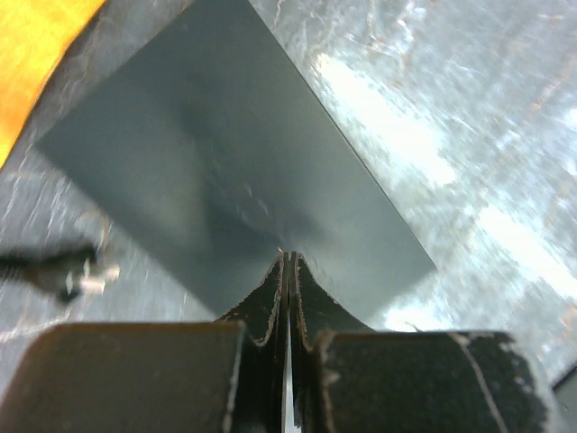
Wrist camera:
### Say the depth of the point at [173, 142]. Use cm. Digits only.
14.0

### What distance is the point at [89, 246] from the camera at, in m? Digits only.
0.175

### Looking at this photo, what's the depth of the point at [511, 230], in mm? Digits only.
206

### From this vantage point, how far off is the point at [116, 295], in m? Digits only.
0.186

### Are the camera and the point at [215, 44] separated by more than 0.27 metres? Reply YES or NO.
NO

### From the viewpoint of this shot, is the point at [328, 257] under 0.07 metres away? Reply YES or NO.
NO

